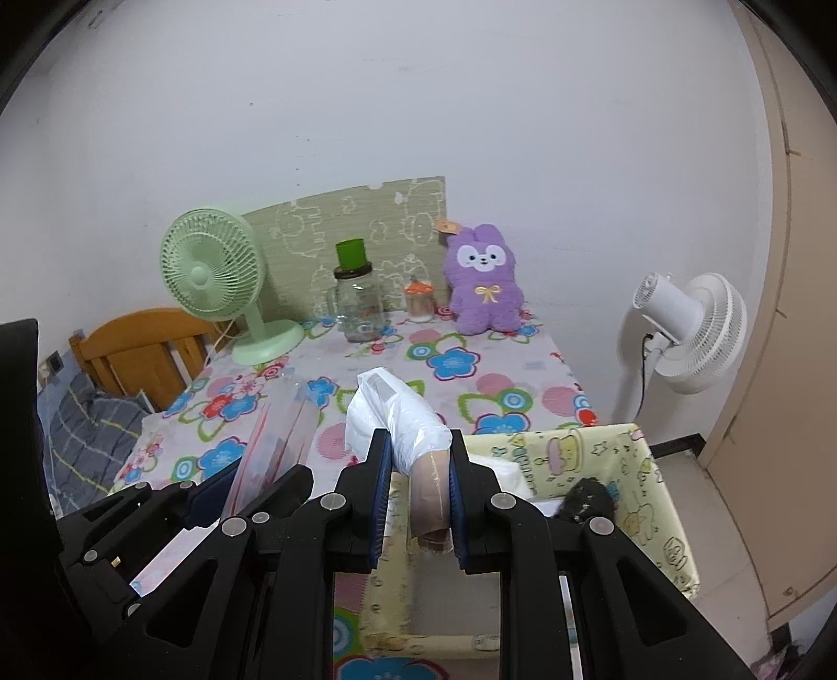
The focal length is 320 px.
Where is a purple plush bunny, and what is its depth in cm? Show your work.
Pixel: (486, 298)
Endpoints: (451, 285), (514, 274)
Span in the image = sqrt((514 - 451)**2 + (285 - 274)**2) = 64 px
True span ~ 11.9 cm
Depth = focal length * true span / span in the image = 320 * 11.9 / 64 = 59.5 cm
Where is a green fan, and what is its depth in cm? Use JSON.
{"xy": [210, 256], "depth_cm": 43.0}
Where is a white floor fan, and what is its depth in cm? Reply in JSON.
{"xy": [687, 362], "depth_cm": 49.3}
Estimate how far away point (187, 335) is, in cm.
73.2
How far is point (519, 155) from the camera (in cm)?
53.6
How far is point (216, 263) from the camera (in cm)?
44.0
